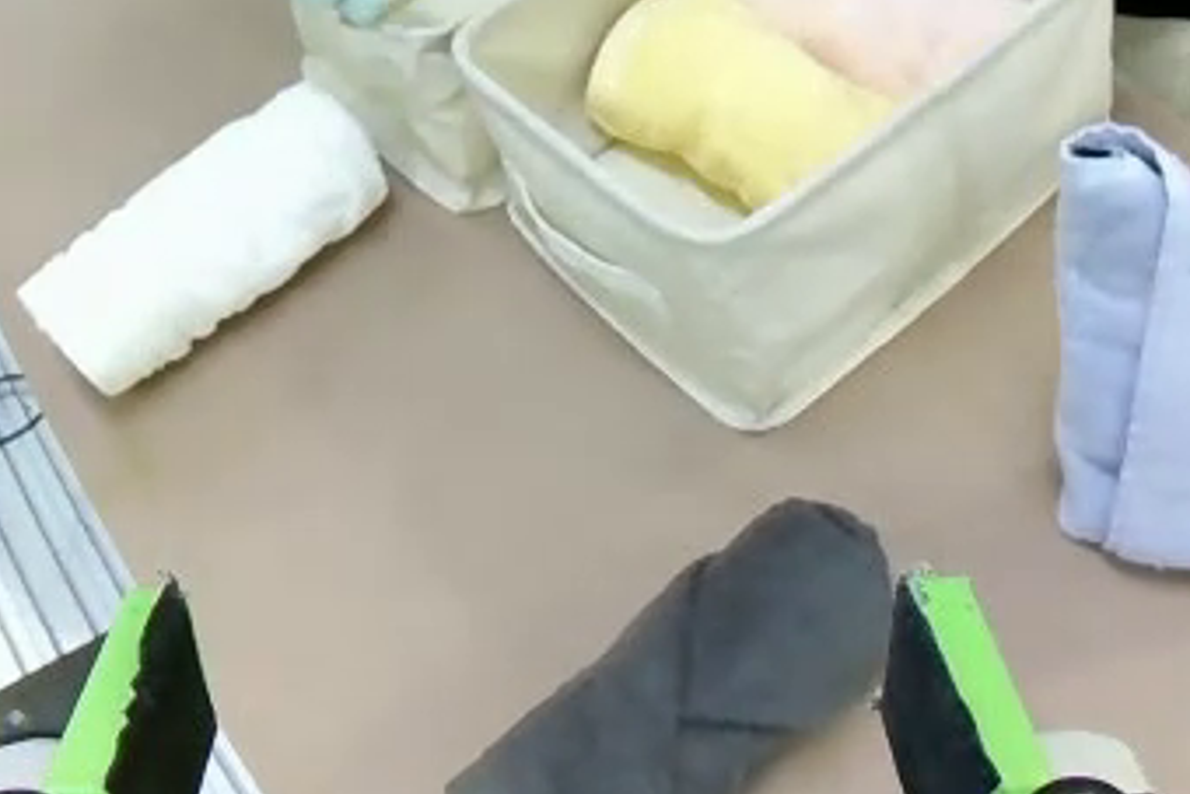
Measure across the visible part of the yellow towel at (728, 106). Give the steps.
Physical size ≈ 8.4 cm
Edges: (689, 166), (777, 32)
Apparent size = √((777 - 689)² + (166 - 32)²) = 160 px
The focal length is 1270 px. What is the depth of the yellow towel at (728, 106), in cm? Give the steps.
Depth = focal length · physical size / apparent size = 1270 · 8.4 / 160 = 66.7 cm
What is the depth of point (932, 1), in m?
0.644
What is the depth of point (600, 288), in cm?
63.0
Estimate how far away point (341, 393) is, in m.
0.675
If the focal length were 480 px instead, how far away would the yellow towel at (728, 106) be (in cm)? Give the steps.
Depth = focal length · physical size / apparent size = 480 · 8.4 / 160 = 25.2 cm
